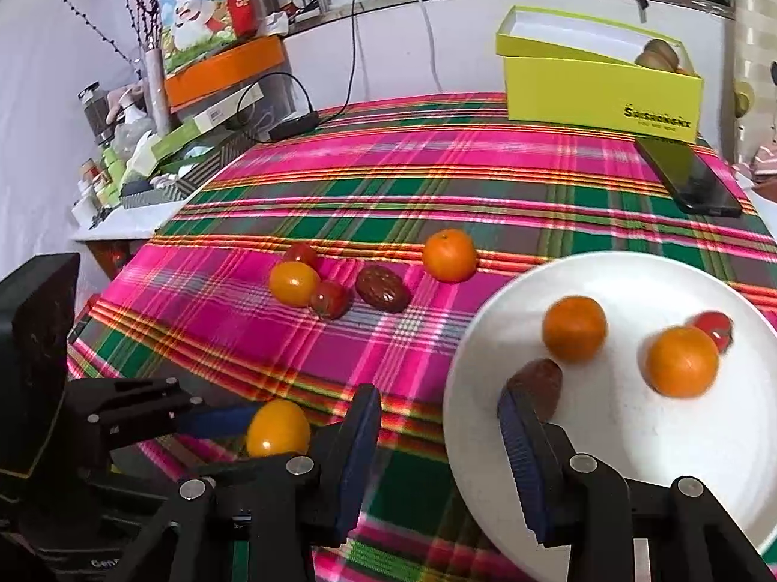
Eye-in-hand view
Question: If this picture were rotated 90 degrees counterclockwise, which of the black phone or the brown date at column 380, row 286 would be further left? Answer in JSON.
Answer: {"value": "the black phone"}

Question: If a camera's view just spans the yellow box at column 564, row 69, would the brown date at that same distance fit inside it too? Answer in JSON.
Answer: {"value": "yes"}

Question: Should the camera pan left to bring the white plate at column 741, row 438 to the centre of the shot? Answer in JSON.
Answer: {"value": "no"}

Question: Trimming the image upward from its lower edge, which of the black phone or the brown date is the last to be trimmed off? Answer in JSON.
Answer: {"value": "the black phone"}

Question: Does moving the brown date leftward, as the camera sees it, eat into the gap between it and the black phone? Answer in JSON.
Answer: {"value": "no"}

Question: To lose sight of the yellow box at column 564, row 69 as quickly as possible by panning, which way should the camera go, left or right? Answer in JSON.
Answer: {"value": "left"}

